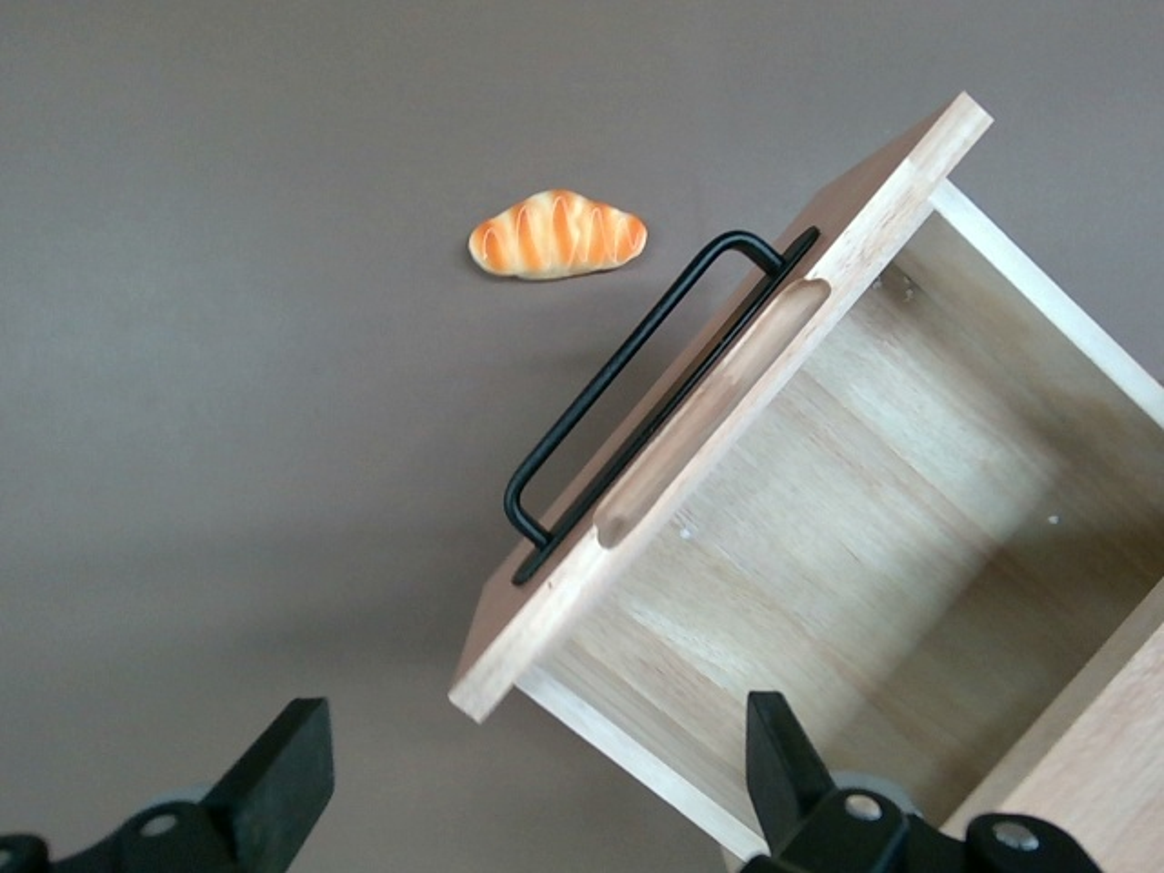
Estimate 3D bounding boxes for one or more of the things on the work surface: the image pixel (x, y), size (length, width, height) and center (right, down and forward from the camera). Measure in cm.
- toy croissant: [553, 233], [12.9, 6.2, 3.3], [-1.9, -15.1, 53.7] cm

